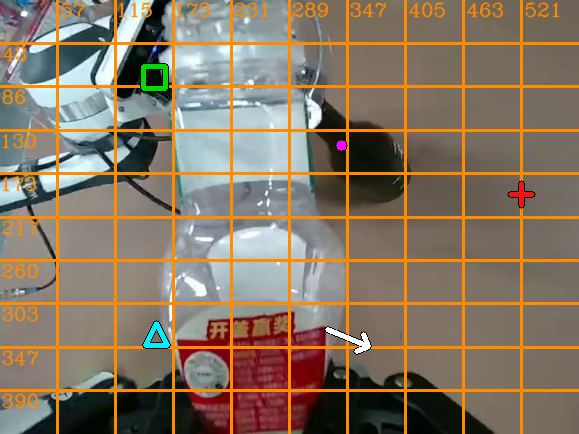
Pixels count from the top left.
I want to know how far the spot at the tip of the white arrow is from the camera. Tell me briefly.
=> Depth: 0.546 m.
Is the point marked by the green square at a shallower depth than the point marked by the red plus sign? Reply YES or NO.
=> YES
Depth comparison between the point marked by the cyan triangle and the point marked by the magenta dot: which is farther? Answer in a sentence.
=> That would be the point marked by the cyan triangle.
